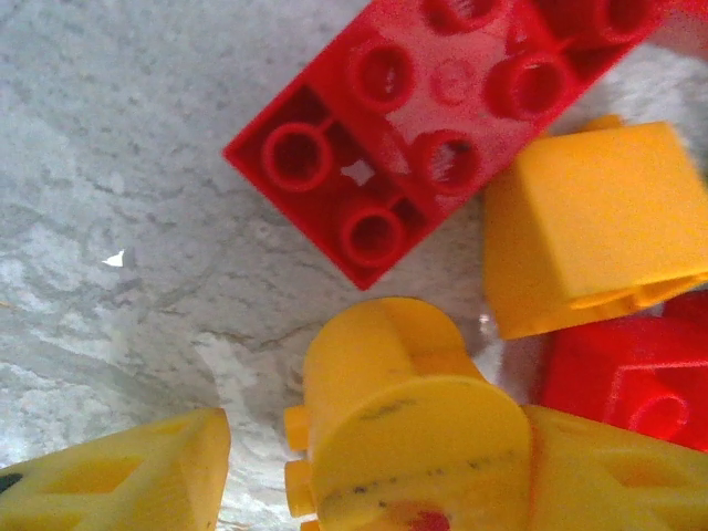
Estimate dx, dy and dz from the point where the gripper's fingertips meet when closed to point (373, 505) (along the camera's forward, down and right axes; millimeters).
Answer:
(-21, 5, 1)

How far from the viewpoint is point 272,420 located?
0.333 ft

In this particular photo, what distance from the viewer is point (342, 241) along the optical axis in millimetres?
66

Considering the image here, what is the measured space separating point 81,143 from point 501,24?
7.1 centimetres

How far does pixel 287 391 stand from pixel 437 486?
4.1cm

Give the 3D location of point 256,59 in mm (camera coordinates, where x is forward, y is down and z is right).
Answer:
(75, -36, -18)

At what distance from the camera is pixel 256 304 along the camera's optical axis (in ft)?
0.30

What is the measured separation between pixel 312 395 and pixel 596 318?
6.3 cm

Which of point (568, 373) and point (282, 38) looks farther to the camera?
point (568, 373)

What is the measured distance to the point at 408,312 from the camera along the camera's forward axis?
8.9cm

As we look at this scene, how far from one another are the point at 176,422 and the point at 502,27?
0.09 meters

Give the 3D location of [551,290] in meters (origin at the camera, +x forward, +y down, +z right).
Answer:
(0.070, 0.004, 0.031)

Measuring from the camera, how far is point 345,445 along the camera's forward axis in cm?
6.8

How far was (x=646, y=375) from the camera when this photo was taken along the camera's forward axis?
92mm

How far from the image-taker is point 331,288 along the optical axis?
0.09 m

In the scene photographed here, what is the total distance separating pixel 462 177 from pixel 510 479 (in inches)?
2.06

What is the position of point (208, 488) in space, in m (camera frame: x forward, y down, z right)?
(0.082, 0.042, -0.029)

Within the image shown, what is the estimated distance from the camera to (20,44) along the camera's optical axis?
0.226 feet

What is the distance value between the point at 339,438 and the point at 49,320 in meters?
0.06

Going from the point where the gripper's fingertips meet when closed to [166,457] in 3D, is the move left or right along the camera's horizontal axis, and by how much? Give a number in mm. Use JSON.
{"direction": "left", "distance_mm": 32}

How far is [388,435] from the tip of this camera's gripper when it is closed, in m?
0.03

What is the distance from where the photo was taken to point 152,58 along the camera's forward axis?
0.237 ft

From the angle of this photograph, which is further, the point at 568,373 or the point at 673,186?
the point at 568,373
